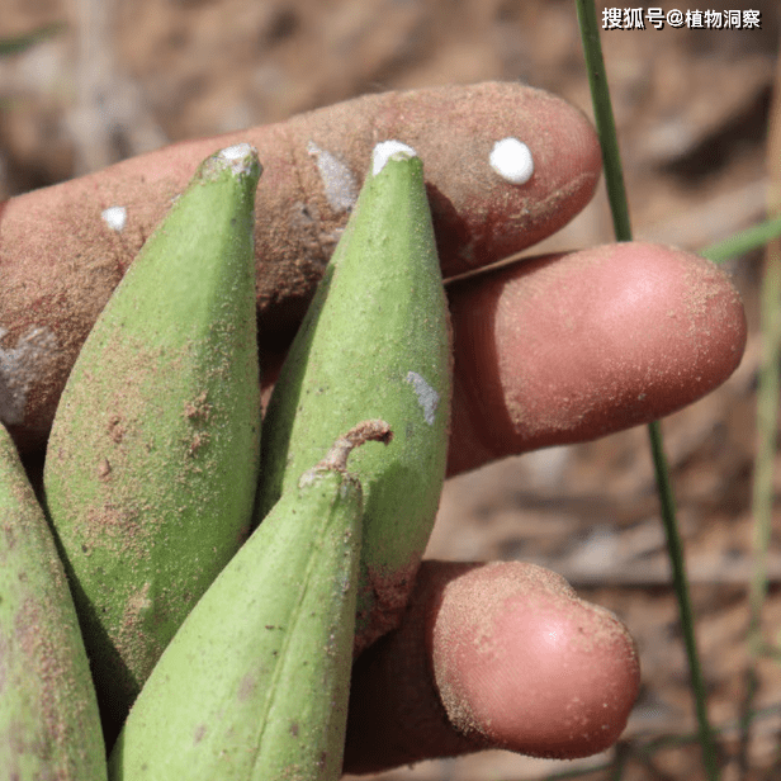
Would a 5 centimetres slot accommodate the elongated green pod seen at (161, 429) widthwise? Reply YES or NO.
YES.
